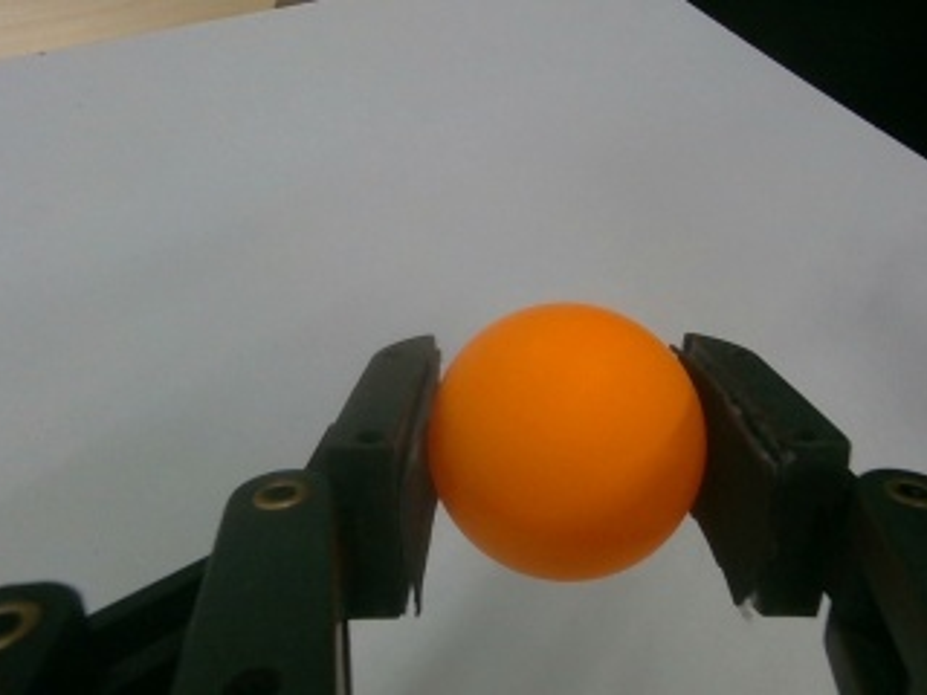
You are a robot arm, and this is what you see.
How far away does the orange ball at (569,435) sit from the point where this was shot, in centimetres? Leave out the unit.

6.8

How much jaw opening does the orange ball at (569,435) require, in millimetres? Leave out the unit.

34

